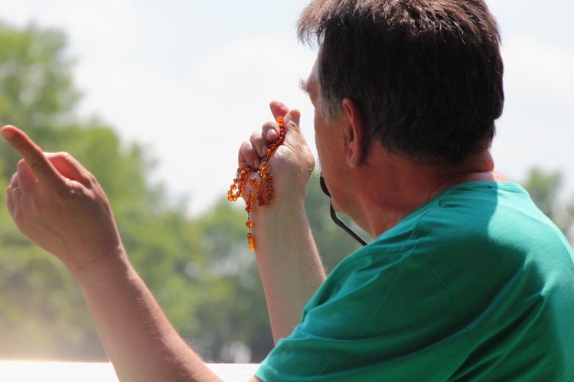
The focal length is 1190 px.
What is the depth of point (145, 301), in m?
0.995
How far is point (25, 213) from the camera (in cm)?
99.8
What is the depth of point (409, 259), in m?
0.944
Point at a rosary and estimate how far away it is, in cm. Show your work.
Pixel: (256, 184)
Opposite edges: (250, 249), (279, 116)
Size in the image = sqrt((279 - 250)**2 + (249 - 116)**2) = 136 px
Actual size ~ 14.5 cm
Distance = focal length * actual size / size in the image = 1190 * 14.5 / 136 = 126.9 cm
